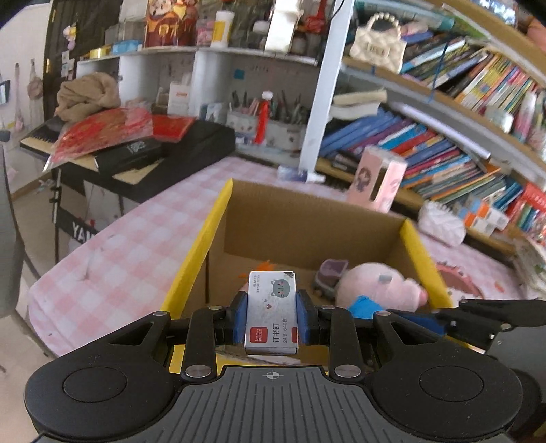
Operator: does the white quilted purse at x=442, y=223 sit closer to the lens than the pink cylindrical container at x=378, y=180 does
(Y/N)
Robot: N
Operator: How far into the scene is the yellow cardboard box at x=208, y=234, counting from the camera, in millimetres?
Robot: 218 mm
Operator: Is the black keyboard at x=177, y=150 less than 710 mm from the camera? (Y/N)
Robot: Y
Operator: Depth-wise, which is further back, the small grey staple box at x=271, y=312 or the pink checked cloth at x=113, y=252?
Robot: The pink checked cloth
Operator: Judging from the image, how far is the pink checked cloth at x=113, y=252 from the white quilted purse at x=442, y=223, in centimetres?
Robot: 65.6 cm
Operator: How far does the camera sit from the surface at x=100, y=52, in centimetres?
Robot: 69.1 cm
